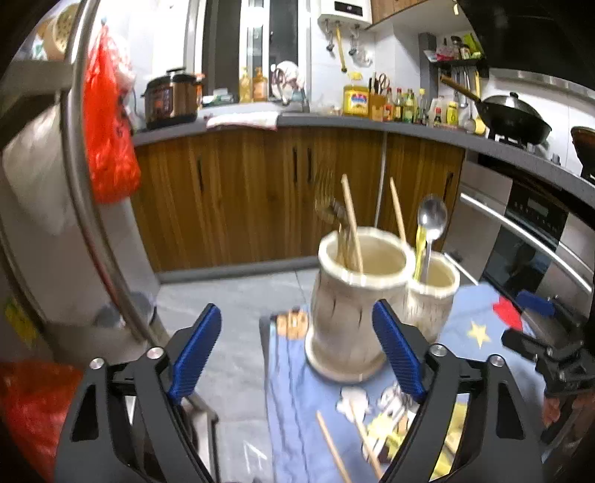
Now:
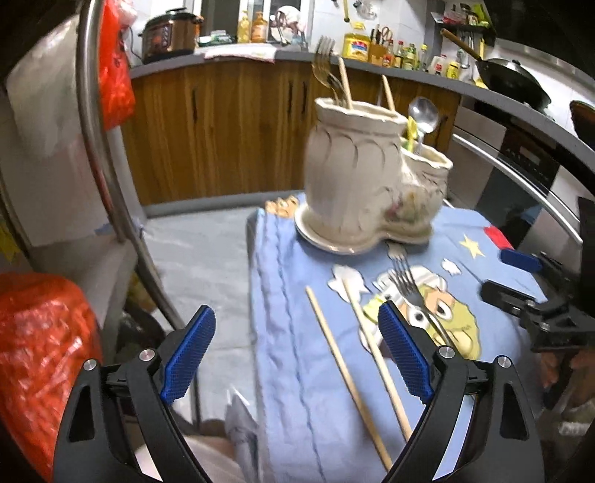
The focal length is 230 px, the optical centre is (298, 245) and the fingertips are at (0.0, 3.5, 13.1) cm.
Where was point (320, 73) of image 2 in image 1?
[323, 206]
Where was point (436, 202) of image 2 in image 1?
[440, 324]
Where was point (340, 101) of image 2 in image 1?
[345, 235]
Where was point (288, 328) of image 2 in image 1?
[301, 451]
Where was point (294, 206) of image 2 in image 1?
[304, 325]
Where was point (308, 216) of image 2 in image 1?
[316, 348]
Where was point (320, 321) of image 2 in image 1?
[327, 441]
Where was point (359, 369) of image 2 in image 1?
[359, 476]
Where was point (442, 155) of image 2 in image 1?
[449, 266]
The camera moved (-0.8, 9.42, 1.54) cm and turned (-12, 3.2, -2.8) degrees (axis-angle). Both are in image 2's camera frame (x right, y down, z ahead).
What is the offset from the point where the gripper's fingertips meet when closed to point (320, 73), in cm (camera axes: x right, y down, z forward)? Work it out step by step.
In image 1: (323, 206)
Lens distortion: too large to triangulate
Depth by eye ≈ 18.5 cm
Right of the camera ≈ 2.3 cm
Down from the camera ≈ -17.7 cm
Offset = (right, down, depth) - fingertips = (2.3, -17.7, 18.5) - (0.0, 3.5, 13.1) = (2.3, -21.2, 5.4) cm
Would closing now pinch that exact spot? no
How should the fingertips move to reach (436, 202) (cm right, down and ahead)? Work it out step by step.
In image 1: (440, 324)
Lens distortion: too large to triangulate
Depth by eye ≈ 21.3 cm
Right of the camera ≈ 15.0 cm
Down from the camera ≈ -4.7 cm
Offset = (right, down, depth) - fingertips = (15.0, -4.7, 21.3) - (0.0, 3.5, 13.1) = (15.0, -8.2, 8.2) cm
Would closing now pinch that exact spot? no
